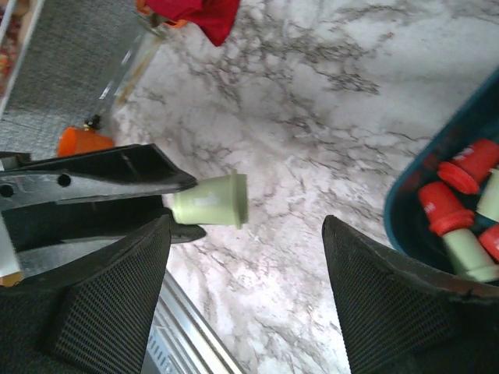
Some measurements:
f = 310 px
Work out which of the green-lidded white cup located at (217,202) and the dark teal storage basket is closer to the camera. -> The green-lidded white cup is nearer the lens.
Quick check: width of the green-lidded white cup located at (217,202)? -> About 2.5 cm across.
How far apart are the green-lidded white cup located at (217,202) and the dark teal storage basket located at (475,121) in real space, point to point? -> The distance is about 24.0 cm.
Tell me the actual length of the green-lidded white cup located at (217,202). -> I make the green-lidded white cup located at (217,202) about 4.3 cm.
